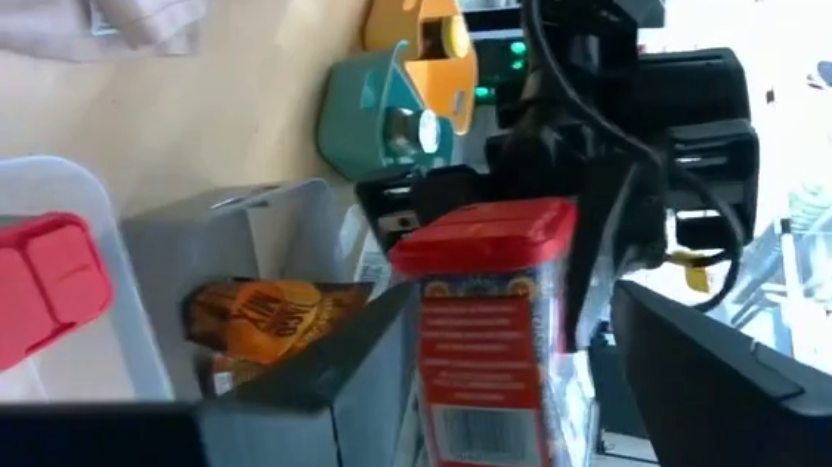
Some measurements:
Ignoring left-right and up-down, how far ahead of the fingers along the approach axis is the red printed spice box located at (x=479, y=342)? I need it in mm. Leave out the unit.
8

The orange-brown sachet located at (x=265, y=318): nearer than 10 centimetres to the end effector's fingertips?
no

